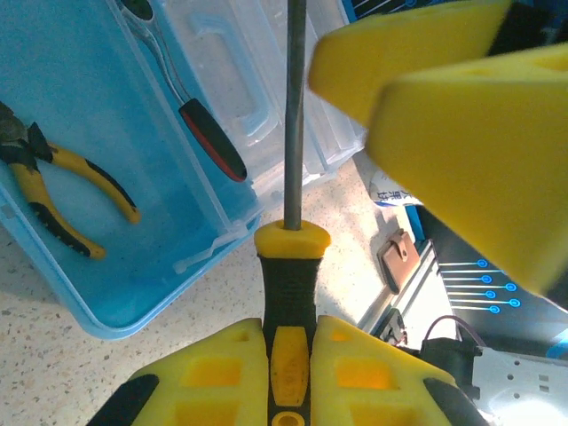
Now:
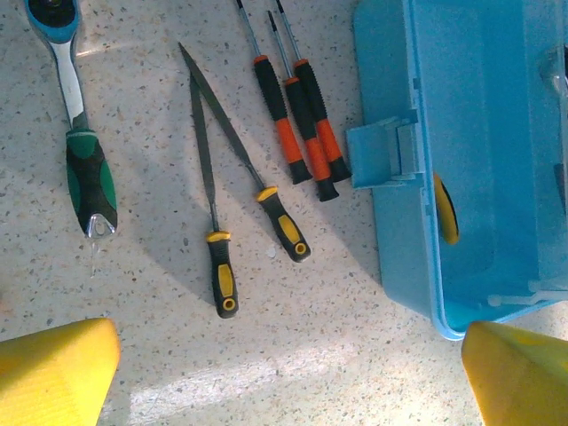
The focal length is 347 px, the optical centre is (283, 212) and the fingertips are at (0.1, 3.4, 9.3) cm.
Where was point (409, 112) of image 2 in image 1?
out of view
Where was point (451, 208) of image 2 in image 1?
[113, 185]
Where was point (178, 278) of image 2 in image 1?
out of view
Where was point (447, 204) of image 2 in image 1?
[107, 183]
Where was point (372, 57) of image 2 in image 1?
out of view
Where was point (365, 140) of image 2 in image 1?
out of view
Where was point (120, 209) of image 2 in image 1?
out of view
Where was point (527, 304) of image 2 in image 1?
[209, 257]
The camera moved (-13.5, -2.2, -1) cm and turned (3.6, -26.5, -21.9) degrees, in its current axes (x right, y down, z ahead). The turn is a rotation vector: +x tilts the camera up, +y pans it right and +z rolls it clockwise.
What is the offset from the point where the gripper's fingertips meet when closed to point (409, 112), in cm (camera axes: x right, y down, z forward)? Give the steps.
Match in image 1: out of view, so can't triangulate
Depth by eye ≈ 22.4 cm
Right of the camera = (x - centre x) × depth / focal length = (409 - 283) × 22.4 / 347 = 8.1 cm
Down from the camera = (y - centre y) × depth / focal length = (112 - 212) × 22.4 / 347 = -6.5 cm
From the fingertips = (right, down, depth) - fingertips = (8.1, -6.5, 22.4) - (0.1, 3.4, 9.3) = (8.0, -9.9, 13.1) cm
Between the fingers? no
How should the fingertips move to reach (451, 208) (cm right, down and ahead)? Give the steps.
Match in image 1: (113, 185)
Lens distortion: small
With the camera's turn undone = (113, 185) rotated by (-3.6, 26.5, 21.9) degrees = (298, 182)
Parallax in x = 298 - 451 = -153 px
Pixels from centre = 298 - 283 = 15 px
Depth = (focal length × move right - pixels from centre × move ahead) / parallax = (347 × (-13.5) - 15 × (-1)) / (-153) = (-4684.5 - (-15)) / (-153) = -4669.5 / (-153) = 30.5 cm
Right of the camera = (x - centre x) × depth / focal length = (451 - 283) × 30.5 / 347 = 14.8 cm
Down from the camera = (y - centre y) × depth / focal length = (208 - 212) × 30.5 / 347 = -0.4 cm
From the fingertips = (right, down, depth) - fingertips = (14.8, -0.4, 30.5) - (0.1, 3.4, 9.3) = (14.7, -3.8, 21.2) cm
Between the fingers? no
